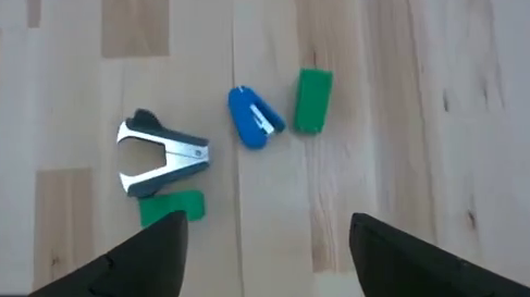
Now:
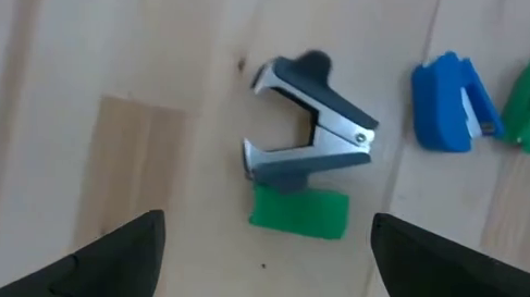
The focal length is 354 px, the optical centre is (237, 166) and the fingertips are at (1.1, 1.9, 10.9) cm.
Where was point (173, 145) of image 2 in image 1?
[87, 189]
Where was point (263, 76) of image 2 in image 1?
[119, 132]
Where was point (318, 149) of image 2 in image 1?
[170, 167]
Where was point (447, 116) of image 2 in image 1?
[245, 126]
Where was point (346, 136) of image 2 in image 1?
[188, 154]
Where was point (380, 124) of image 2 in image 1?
[210, 141]
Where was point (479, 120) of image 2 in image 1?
[270, 121]
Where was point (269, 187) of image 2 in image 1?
[147, 198]
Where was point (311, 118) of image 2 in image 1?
[163, 148]
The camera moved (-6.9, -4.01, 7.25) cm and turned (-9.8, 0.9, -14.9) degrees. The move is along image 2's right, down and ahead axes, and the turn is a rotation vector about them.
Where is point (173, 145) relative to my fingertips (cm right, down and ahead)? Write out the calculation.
Same point in image 1: (87, 189)
Lens distortion: small
Corrected for the turn = (87, 189) rotated by (9.8, -0.9, 14.9) degrees = (85, 88)
Disparity in x = 85 - 173 = -88 px
Pixels from centre = 85 - 237 = -152 px
Depth = (focal length * move right - pixels from centre * move ahead) / disparity = (354 * (-6.9) - (-152) * 7.25) / (-88) = (-2442.6 - (-1102)) / (-88) = -1340.6 / (-88) = 15.2 cm
Right of the camera = (x - centre x) * depth / focal length = (173 - 237) * 15.2 / 354 = -2.7 cm
Down from the camera = (y - centre y) * depth / focal length = (145 - 166) * 15.2 / 354 = -0.9 cm
Offset = (right, down, depth) - fingertips = (-2.7, -0.9, 15.2) - (1.1, 1.9, 10.9) = (-3.8, -2.8, 4.3) cm
Would the fingertips close on that exact spot? no
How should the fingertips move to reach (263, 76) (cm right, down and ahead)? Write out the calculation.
Same point in image 1: (119, 132)
Lens distortion: small
Corrected for the turn = (119, 132) rotated by (9.8, -0.9, 14.9) degrees = (129, 38)
Disparity in x = 129 - 263 = -134 px
Pixels from centre = 129 - 237 = -108 px
Depth = (focal length * move right - pixels from centre * move ahead) / disparity = (354 * (-6.9) - (-108) * 7.25) / (-134) = (-2442.6 - (-783)) / (-134) = -1659.6 / (-134) = 12.4 cm
Right of the camera = (x - centre x) * depth / focal length = (263 - 237) * 12.4 / 354 = 0.9 cm
Down from the camera = (y - centre y) * depth / focal length = (76 - 166) * 12.4 / 354 = -3.2 cm
Offset = (right, down, depth) - fingertips = (0.9, -3.2, 12.4) - (1.1, 1.9, 10.9) = (-0.2, -5.1, 1.5) cm
Would the fingertips close on that exact spot? no
